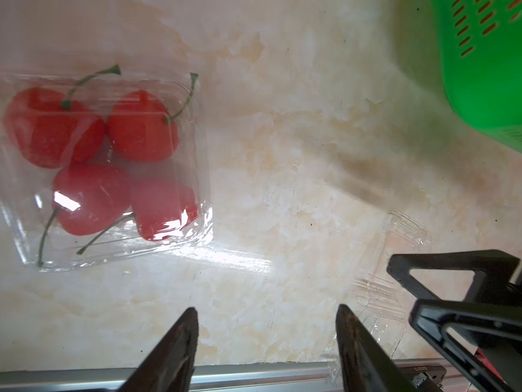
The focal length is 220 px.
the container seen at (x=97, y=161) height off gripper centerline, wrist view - Up by 5 cm.
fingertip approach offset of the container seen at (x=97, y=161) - 6 cm.
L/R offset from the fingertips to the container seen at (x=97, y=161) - Left by 10 cm.
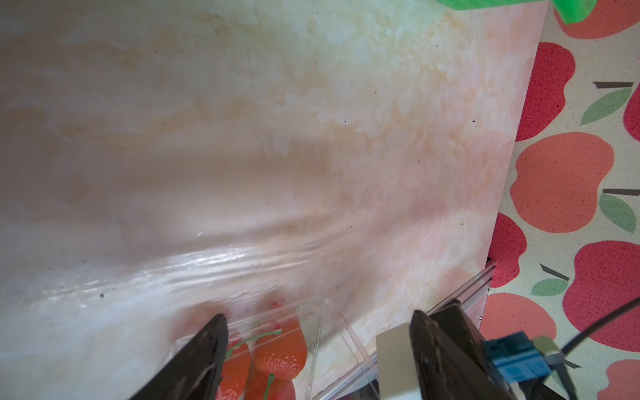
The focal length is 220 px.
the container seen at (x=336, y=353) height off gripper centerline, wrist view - Down by 16 cm.
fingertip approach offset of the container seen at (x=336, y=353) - 8 cm.
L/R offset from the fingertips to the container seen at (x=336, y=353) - Right by 2 cm.
